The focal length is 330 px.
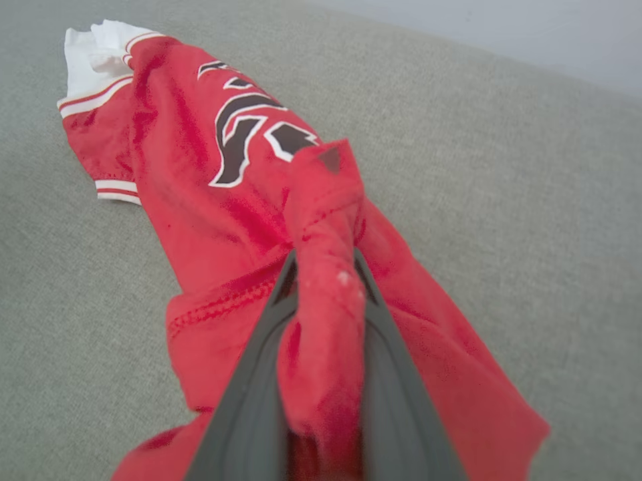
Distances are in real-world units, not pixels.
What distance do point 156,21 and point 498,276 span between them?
1.288ft

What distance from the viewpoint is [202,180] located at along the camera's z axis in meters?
0.171

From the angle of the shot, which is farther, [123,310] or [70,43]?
[70,43]

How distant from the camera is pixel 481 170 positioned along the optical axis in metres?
0.219

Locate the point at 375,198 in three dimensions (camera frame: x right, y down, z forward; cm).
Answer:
(3.6, -2.8, 21.3)

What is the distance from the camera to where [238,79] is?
16.5 cm

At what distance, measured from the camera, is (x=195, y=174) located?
0.176 metres

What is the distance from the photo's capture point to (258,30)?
30.8 centimetres

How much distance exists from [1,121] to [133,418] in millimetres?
286

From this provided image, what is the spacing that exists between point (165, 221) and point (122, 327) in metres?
0.069

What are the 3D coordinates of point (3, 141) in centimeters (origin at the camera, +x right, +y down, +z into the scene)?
(-26.6, -8.3, 26.2)

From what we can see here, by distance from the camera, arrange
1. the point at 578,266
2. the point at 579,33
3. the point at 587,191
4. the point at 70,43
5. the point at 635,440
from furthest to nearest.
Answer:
the point at 579,33
the point at 70,43
the point at 587,191
the point at 578,266
the point at 635,440

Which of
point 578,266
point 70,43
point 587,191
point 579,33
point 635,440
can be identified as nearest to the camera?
point 635,440

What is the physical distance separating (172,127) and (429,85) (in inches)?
7.81

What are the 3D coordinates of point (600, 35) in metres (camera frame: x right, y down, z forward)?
(0.315, -0.232, 0.347)

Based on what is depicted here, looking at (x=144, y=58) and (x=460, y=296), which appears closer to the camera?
(x=460, y=296)

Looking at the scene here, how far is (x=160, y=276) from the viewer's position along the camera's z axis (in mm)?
201

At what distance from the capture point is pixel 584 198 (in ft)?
0.680

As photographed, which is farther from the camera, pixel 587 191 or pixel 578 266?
pixel 587 191

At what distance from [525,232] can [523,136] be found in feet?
0.268

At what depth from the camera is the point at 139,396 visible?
179mm

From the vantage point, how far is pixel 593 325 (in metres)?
0.173

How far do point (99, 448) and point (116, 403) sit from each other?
2.4cm
